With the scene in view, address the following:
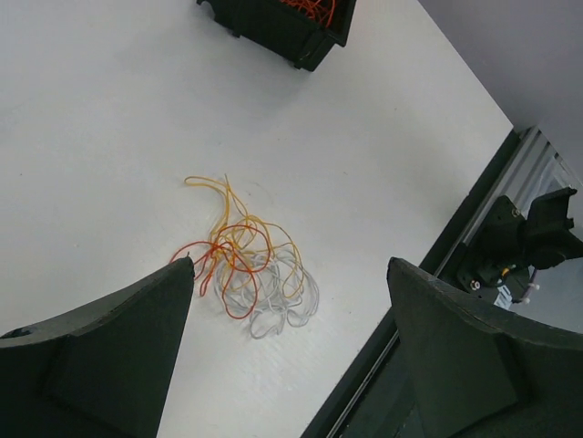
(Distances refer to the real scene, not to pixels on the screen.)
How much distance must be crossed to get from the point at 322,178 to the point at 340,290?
14.5 cm

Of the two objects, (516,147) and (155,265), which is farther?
(516,147)

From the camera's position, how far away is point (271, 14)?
413mm

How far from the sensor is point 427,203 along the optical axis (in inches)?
21.11

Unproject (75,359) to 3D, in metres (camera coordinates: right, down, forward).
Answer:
(-0.043, 0.027, 0.070)

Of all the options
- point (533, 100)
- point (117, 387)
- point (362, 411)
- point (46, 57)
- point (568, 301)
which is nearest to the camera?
point (117, 387)

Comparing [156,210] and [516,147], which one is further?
[516,147]

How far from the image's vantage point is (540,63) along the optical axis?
0.62 m

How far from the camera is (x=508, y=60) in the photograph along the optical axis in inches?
25.56

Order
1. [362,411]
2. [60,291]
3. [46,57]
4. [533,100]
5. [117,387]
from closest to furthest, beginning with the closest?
[117,387], [60,291], [46,57], [362,411], [533,100]

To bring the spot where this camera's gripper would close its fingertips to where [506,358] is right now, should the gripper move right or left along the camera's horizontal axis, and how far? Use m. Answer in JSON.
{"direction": "right", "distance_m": 0.042}

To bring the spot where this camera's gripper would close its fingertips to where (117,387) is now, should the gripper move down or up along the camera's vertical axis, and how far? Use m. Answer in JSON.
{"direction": "down", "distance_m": 0.022}

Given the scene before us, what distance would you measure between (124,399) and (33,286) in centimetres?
29.7

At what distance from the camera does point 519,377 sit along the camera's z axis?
63 mm

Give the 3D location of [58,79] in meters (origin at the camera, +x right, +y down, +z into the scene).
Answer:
(-0.240, -0.148, 0.361)

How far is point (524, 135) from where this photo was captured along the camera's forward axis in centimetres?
70.2

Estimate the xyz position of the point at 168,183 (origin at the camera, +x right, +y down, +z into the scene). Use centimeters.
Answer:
(-13.5, -4.4, 38.5)

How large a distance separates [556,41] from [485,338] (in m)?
0.73

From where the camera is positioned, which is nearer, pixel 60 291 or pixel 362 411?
pixel 60 291

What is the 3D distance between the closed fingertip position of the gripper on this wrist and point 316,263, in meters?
0.29

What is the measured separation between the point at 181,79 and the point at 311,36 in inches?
6.39

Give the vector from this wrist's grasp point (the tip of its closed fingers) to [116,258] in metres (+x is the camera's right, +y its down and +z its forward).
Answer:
(-0.173, 0.016, 0.200)

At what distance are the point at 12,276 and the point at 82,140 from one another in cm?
14.4

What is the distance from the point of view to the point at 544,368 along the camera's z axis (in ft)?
0.19

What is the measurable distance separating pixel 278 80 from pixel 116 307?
435 millimetres

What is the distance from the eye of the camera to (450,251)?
21.12 inches

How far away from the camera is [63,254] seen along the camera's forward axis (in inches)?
13.06
